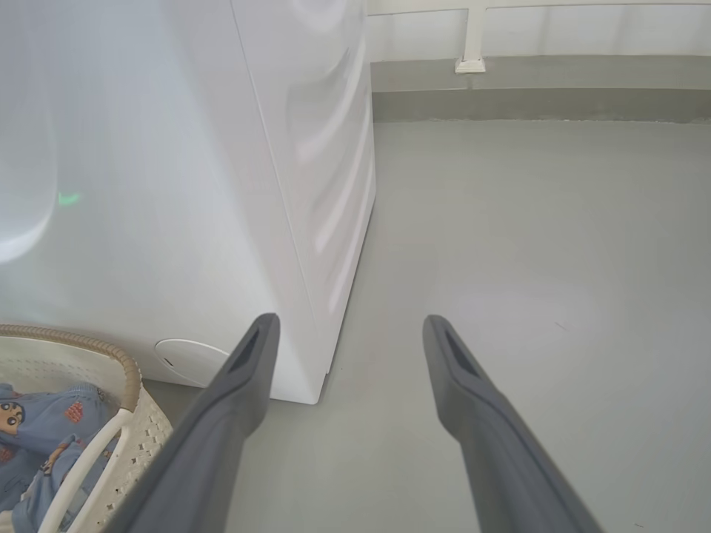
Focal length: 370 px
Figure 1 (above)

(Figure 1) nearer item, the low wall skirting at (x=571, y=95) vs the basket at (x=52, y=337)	basket
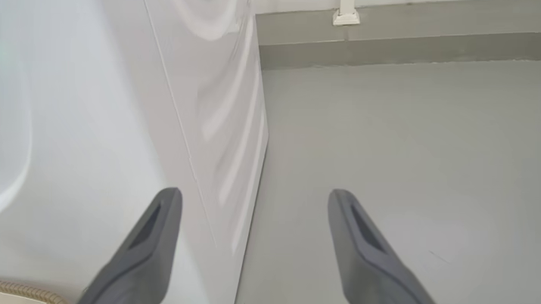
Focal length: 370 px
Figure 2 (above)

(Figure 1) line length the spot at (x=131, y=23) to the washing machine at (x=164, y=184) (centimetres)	8.0
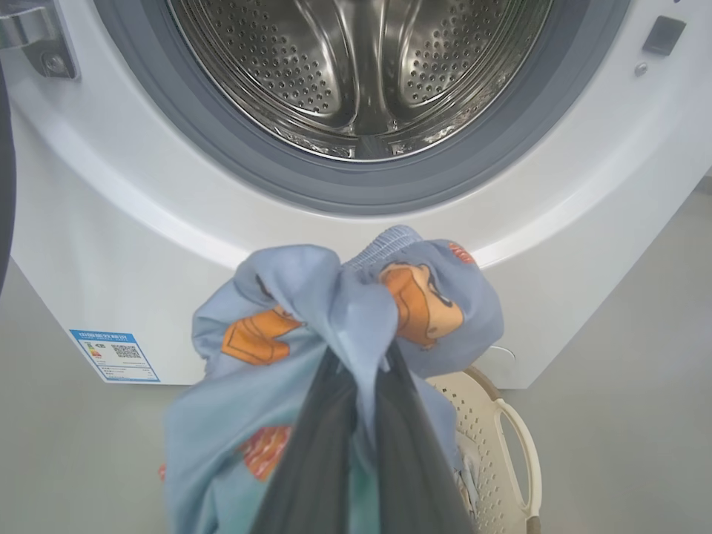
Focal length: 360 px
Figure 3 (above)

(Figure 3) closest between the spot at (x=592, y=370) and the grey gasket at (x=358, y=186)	grey gasket at (x=358, y=186)
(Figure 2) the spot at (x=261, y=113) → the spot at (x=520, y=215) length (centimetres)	46.0
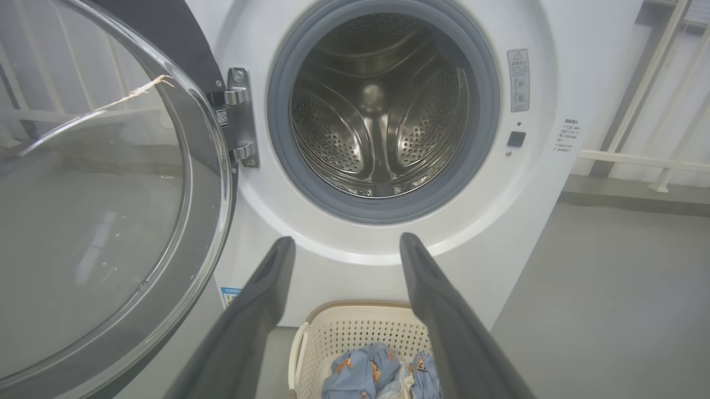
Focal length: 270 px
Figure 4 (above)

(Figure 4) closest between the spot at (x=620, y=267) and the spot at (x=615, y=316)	spot at (x=615, y=316)
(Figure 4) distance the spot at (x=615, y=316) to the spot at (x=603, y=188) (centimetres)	92.8
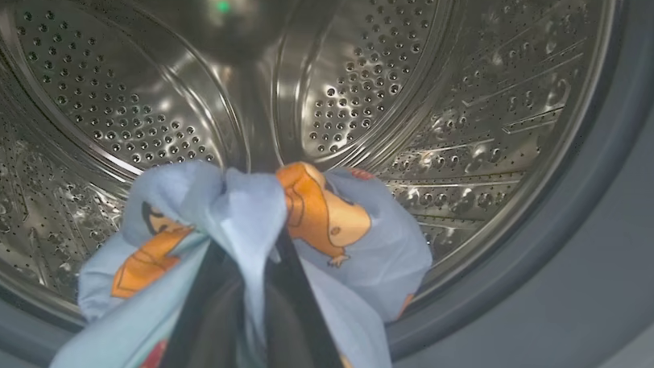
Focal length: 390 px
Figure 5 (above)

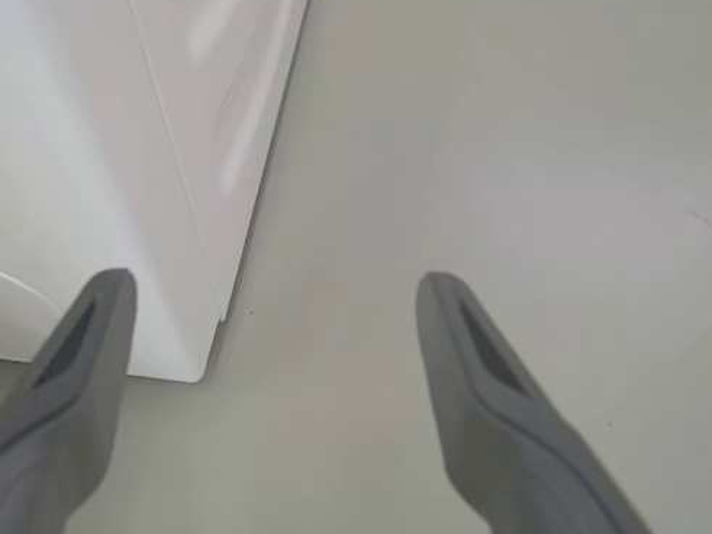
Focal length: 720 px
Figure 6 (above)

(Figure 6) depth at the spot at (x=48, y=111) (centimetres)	22.1
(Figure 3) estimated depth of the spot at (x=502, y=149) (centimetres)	28.8
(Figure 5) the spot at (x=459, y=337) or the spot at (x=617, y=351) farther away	spot at (x=459, y=337)
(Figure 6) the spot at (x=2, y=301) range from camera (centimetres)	32.9
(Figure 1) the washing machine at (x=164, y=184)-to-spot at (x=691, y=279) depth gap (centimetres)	30.5
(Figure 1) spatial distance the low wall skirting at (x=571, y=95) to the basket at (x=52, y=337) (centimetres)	104.6
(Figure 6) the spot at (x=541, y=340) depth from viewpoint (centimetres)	43.0
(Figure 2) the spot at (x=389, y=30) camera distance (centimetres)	105.4
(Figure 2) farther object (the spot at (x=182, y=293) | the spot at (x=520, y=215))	spot at (x=520, y=215)
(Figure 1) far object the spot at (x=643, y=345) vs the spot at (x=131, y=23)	spot at (x=643, y=345)
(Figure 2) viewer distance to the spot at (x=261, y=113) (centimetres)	72.3
